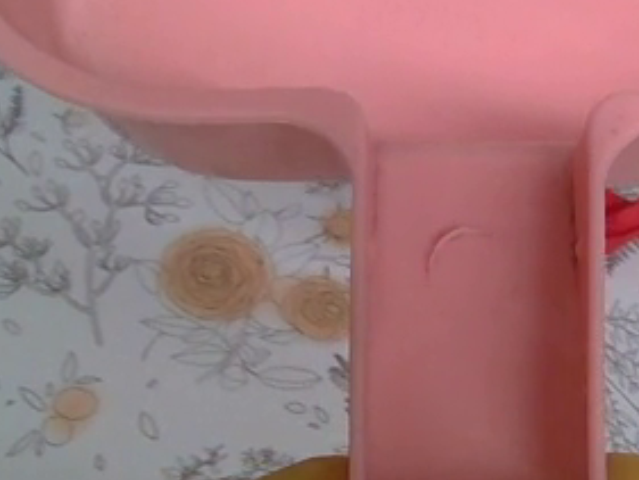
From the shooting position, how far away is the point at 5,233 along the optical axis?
13.20 inches

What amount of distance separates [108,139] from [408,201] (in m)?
0.292

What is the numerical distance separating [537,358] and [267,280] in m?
0.255

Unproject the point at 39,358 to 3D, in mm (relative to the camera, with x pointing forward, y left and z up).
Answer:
(310, 90, -38)

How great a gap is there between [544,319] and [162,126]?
1.75 inches

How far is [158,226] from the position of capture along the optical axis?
0.345 meters

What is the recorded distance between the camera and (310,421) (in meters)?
0.308

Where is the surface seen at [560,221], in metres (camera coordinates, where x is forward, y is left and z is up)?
(0.087, -0.024, 0.002)

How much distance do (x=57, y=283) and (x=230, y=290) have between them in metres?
0.059

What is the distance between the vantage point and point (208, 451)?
11.76 inches

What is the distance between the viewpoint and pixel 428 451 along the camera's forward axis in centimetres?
8.5

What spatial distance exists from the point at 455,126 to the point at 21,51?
57 millimetres

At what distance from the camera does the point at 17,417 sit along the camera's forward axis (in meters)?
0.298

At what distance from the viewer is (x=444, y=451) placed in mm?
85

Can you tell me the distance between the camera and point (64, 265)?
1.086ft

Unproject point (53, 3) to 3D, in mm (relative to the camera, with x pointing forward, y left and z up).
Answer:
(126, 36, 33)

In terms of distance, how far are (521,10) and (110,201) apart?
0.248 metres

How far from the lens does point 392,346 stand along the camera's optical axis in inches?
3.40
